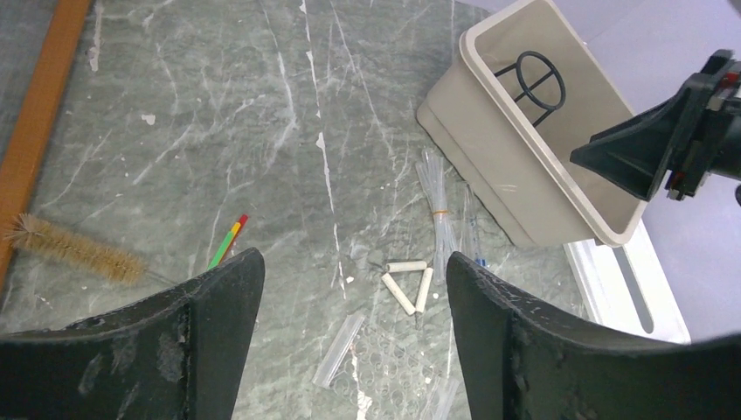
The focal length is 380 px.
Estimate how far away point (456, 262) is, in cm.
13.4
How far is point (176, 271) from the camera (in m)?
0.34
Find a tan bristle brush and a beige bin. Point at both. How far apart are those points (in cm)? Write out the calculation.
Tan bristle brush: at (37, 236), depth ≈ 28.6 cm
Beige bin: at (551, 201), depth ≈ 42.4 cm
Offset in the image plane ≈ 46.2 cm
Depth offset = 42.4 - 28.6 = 13.8 cm
Distance = √(offset in the image plane² + depth offset²) = √(46.2² + 13.8²) = 48.2 cm
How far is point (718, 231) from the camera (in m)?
0.63
